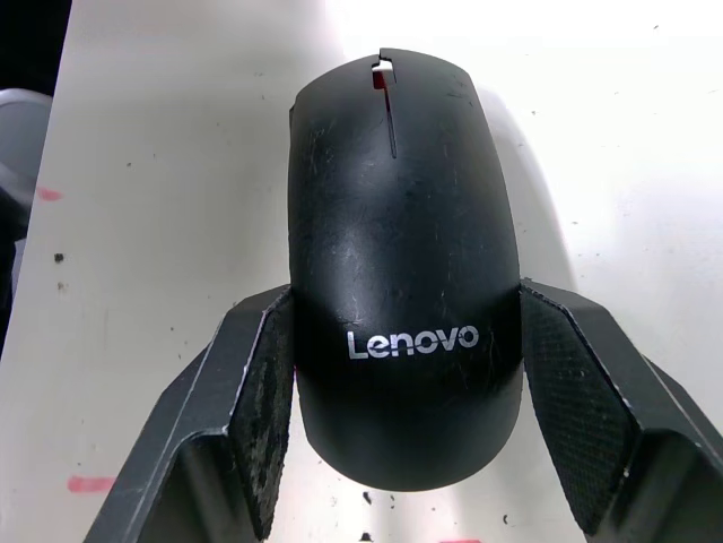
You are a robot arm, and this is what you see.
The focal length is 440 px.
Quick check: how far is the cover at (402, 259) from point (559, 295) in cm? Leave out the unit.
3.0

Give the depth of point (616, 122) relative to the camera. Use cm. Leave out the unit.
15.5

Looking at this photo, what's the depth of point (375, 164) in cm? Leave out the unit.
9.6

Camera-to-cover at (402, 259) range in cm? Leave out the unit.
8.7

